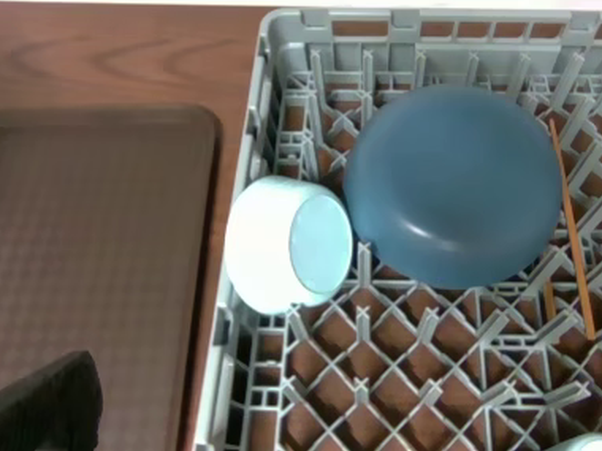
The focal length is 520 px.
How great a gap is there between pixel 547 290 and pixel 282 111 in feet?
1.089

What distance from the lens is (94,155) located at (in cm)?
60.0

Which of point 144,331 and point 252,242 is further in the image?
point 144,331

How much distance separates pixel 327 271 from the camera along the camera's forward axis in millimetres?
427

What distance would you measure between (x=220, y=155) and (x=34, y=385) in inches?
20.28

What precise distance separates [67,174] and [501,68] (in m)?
0.497

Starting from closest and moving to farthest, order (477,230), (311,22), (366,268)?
(477,230) → (366,268) → (311,22)

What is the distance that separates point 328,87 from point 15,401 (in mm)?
557

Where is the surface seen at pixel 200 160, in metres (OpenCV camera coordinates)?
(-0.109, -0.072, 0.581)

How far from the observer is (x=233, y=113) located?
1.990 feet

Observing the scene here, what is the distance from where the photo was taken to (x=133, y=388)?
482 mm

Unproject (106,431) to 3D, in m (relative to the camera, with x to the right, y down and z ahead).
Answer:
(-0.164, 0.176, 0.469)

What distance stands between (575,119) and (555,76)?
0.074m

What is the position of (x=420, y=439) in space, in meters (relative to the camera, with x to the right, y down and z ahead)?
(0.101, 0.179, 0.428)

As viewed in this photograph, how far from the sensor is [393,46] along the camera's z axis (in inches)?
21.83

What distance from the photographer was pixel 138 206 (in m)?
0.565

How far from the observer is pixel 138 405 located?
0.474m

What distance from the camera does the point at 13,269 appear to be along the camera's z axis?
549 mm

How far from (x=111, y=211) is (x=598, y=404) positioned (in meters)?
0.502

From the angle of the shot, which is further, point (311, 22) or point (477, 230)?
point (311, 22)

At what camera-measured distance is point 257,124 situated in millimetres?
499

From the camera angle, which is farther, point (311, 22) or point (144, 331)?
point (311, 22)

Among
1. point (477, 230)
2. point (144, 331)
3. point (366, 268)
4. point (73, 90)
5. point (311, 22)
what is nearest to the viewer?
point (477, 230)
